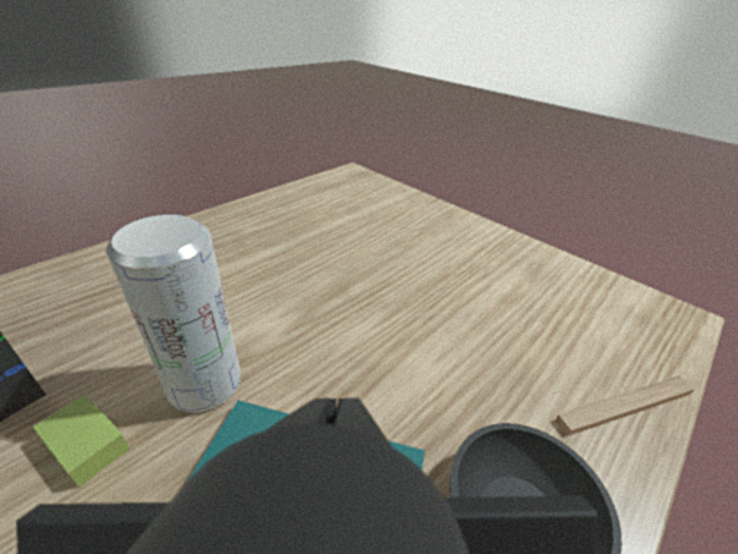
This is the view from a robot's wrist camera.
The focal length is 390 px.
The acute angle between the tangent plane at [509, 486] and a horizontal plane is 0 degrees.
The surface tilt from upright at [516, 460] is 54 degrees.
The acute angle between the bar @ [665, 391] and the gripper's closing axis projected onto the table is 18 degrees.
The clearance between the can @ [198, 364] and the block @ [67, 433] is 3.4 centimetres.
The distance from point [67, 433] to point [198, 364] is 8.9 centimetres.
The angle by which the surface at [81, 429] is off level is 0 degrees.
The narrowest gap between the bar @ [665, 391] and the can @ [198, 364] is 23.9 centimetres.
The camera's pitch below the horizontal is 37 degrees.
